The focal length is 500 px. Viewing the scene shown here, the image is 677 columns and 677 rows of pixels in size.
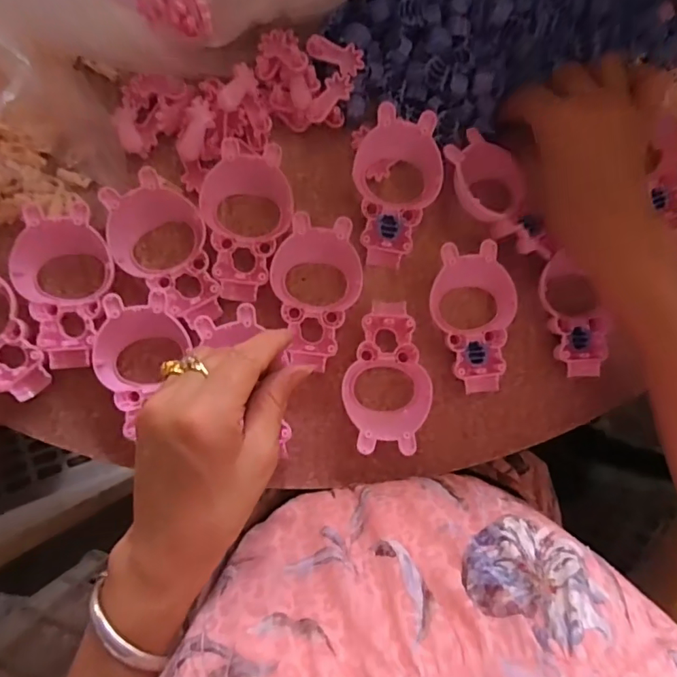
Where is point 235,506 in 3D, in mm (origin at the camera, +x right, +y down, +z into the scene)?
(-50, 83, 244)

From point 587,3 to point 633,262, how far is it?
0.700ft

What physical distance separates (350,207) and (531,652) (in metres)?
0.291

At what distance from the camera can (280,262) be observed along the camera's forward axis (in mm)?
339

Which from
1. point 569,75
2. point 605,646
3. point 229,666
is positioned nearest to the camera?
point 605,646

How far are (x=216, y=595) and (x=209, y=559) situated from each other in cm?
3.2

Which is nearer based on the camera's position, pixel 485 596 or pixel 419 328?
pixel 485 596

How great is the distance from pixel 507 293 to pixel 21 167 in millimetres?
334

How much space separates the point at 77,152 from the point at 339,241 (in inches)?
7.17

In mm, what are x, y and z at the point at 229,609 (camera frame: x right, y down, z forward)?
(-54, 136, 247)

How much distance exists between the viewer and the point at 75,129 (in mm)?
340

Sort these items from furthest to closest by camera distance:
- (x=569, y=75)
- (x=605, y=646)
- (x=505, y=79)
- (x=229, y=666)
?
(x=505, y=79)
(x=569, y=75)
(x=229, y=666)
(x=605, y=646)

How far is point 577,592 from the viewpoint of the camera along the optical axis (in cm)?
20.9

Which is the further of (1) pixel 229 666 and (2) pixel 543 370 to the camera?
(2) pixel 543 370

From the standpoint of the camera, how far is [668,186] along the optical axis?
374 mm

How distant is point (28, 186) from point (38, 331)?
96 mm

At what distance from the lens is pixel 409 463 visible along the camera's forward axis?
350 mm

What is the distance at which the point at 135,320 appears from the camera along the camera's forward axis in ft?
1.071

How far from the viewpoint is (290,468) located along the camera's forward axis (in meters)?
0.344

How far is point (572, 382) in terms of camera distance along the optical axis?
0.363 m

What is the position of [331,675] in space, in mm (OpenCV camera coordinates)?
(-3, 140, 201)

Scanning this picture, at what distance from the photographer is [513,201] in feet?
1.207

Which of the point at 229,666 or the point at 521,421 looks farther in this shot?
the point at 521,421
